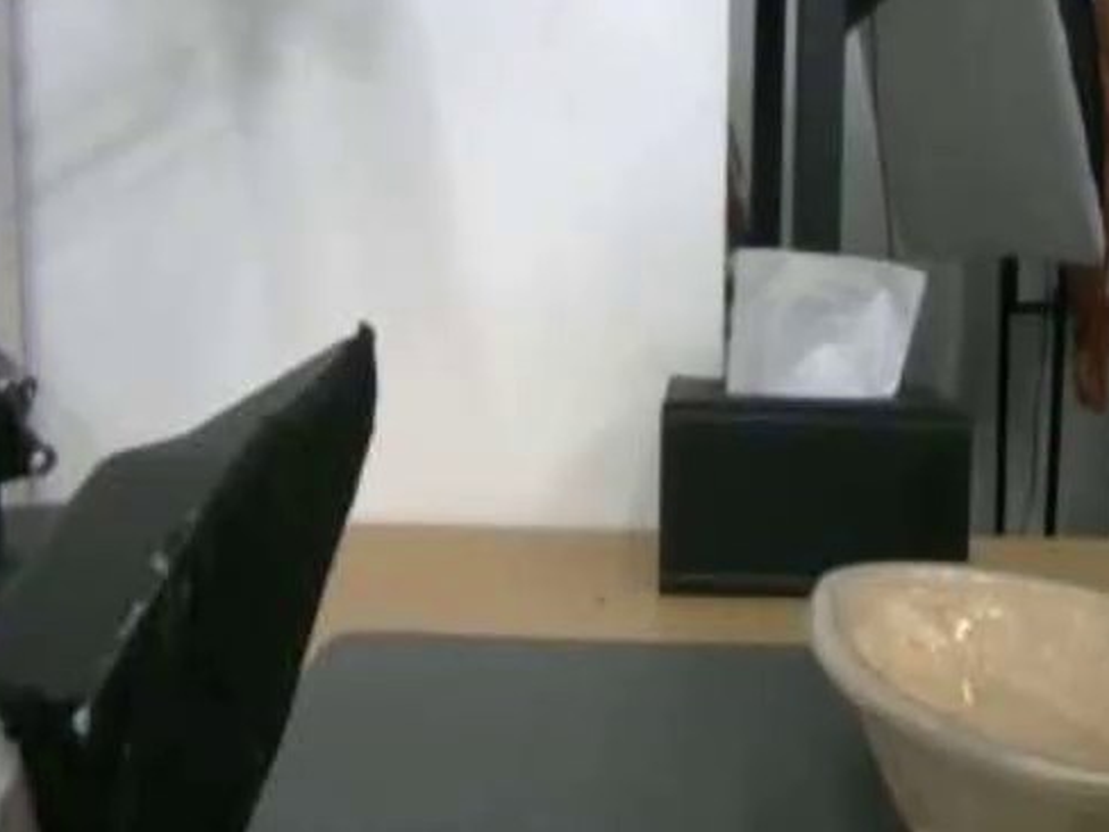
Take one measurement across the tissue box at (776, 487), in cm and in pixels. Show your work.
Physical size ≈ 19.1 cm
Opposite edges: (663, 485), (969, 493)
Size in pixels = √((969 - 663)² + (493 - 485)²) = 306 px
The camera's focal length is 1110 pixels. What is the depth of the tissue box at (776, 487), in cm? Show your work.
Depth = focal length · physical size / size in pixels = 1110 · 19.1 / 306 = 69.3 cm
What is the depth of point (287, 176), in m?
0.83
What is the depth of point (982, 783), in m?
0.32
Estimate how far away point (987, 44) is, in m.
1.77
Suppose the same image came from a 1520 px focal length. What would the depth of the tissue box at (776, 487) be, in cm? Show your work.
Depth = focal length · physical size / size in pixels = 1520 · 19.1 / 306 = 94.9 cm
